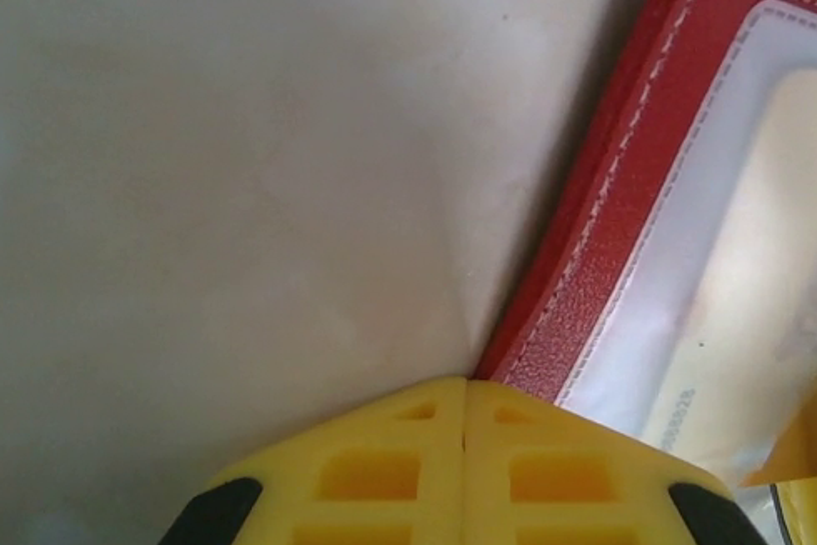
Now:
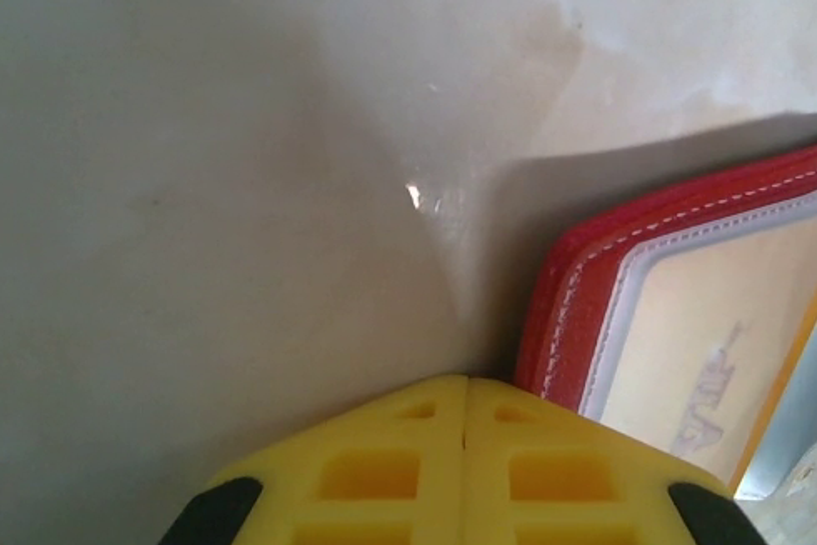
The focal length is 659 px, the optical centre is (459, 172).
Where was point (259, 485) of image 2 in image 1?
on the gripper
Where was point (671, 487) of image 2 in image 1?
on the gripper
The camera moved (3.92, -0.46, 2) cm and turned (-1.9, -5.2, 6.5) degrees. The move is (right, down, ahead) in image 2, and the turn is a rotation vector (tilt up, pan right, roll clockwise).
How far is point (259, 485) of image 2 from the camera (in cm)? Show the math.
Match in image 1: it moves with the camera, so can't triangulate
Depth by eye ≈ 6.2 cm
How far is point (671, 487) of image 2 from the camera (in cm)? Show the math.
Match in image 1: it moves with the camera, so can't triangulate
Depth by eye ≈ 6.2 cm
